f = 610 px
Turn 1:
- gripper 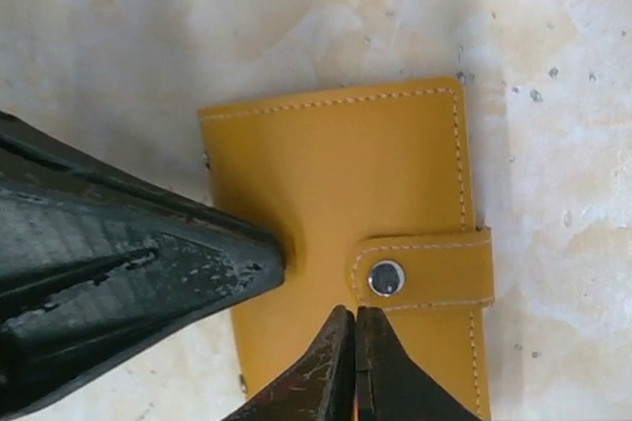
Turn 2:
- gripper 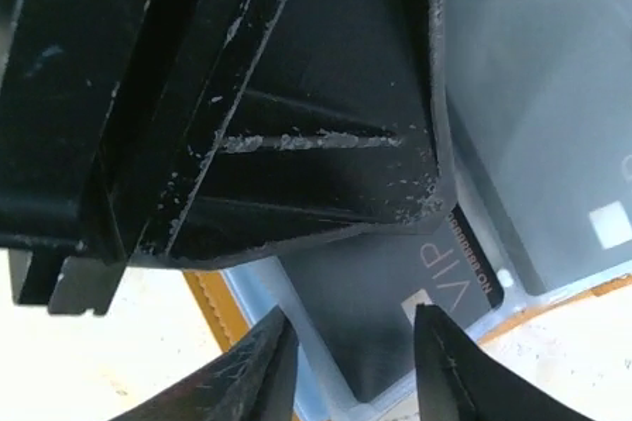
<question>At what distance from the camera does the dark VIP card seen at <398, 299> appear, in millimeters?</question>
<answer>158 millimeters</answer>
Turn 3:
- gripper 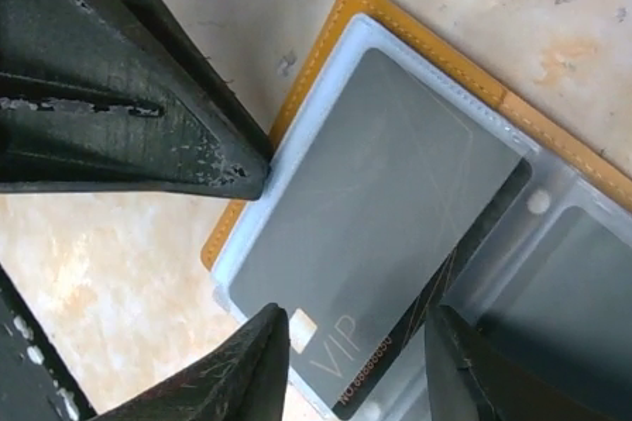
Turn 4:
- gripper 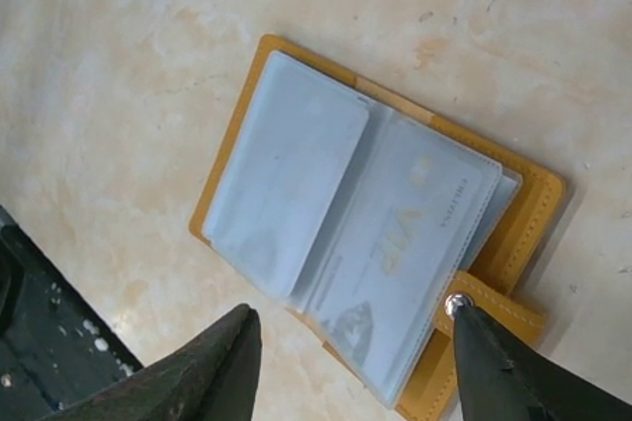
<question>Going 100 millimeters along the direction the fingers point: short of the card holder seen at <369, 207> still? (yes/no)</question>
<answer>no</answer>
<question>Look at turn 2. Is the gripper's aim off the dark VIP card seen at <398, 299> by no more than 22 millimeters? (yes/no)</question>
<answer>yes</answer>
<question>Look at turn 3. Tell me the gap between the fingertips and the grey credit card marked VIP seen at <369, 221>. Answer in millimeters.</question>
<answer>27 millimeters</answer>
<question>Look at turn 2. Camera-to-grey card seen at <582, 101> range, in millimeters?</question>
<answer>150 millimeters</answer>
